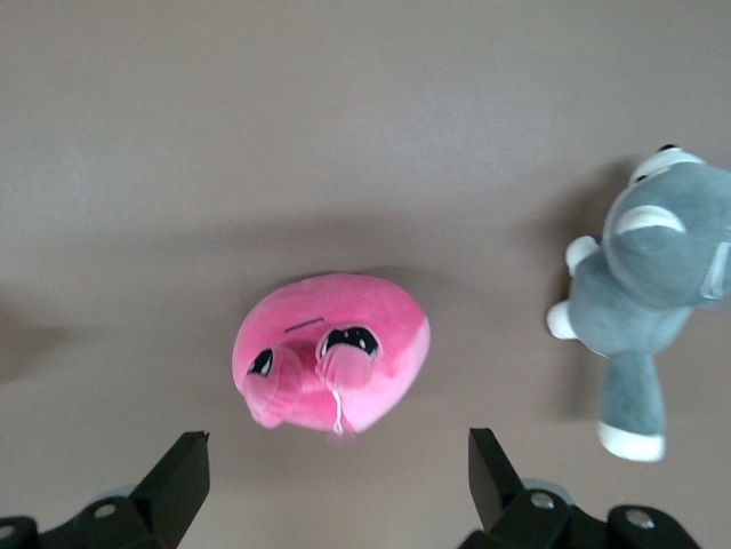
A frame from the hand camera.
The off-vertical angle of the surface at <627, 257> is 15 deg.
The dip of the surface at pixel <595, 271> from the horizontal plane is 79 deg.
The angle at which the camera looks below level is 77 deg.
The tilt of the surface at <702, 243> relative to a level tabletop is 10 deg.
